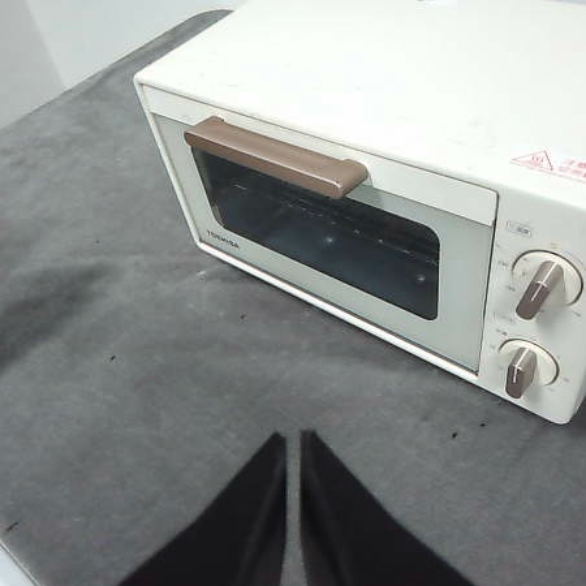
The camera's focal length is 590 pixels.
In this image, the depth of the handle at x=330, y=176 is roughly 34 cm.
